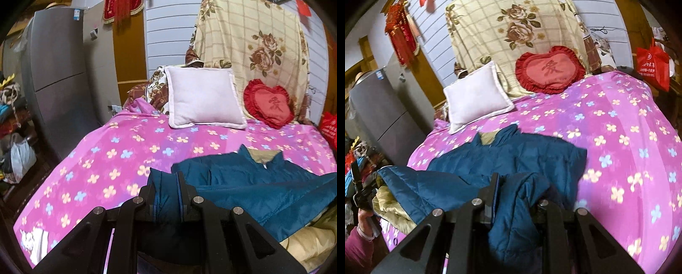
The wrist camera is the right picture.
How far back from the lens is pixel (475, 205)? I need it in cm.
7.6 cm, roughly.
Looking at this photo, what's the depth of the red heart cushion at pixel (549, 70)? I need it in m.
Somewhere near 0.670 m.
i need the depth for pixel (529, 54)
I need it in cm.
70.9 cm.
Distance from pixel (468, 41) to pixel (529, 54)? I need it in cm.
Roughly 43.1 cm.
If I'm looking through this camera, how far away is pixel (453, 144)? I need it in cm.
Its depth is about 64.4 cm.
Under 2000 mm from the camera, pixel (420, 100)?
Yes.
